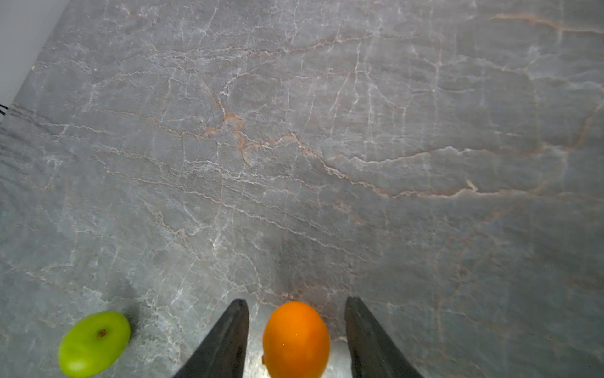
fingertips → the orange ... 10 mm
